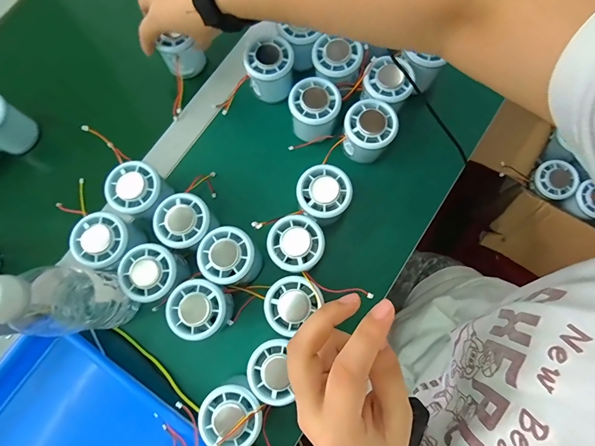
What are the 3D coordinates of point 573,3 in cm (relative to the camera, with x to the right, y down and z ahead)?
(16.6, -13.2, 20.5)

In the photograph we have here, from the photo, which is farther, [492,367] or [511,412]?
[492,367]

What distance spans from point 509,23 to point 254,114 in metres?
0.294

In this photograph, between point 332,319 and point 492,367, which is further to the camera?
point 492,367

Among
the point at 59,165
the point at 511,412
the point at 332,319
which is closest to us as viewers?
the point at 332,319

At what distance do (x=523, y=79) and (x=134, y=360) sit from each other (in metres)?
0.439

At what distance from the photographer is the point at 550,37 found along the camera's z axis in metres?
0.215

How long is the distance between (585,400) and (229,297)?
30.4cm

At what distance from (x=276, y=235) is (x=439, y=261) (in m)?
0.337

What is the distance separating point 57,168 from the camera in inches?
19.75

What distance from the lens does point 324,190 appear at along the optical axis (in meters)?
0.357

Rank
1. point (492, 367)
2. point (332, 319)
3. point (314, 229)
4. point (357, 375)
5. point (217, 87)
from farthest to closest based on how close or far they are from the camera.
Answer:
point (217, 87), point (314, 229), point (492, 367), point (332, 319), point (357, 375)

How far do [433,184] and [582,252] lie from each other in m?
0.266

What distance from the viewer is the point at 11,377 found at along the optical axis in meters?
0.443

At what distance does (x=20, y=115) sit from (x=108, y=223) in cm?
20.8

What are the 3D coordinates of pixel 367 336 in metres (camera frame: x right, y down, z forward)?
(0.038, 0.061, 0.183)

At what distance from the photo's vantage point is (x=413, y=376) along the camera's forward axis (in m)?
0.431

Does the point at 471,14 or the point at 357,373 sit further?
the point at 471,14

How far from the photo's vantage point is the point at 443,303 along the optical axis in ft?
1.518

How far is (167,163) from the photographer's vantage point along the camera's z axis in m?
0.408

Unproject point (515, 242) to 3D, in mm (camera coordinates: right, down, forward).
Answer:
(343, 30, 536)

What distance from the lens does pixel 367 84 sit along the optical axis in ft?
1.264

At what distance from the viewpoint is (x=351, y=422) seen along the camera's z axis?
0.183 meters
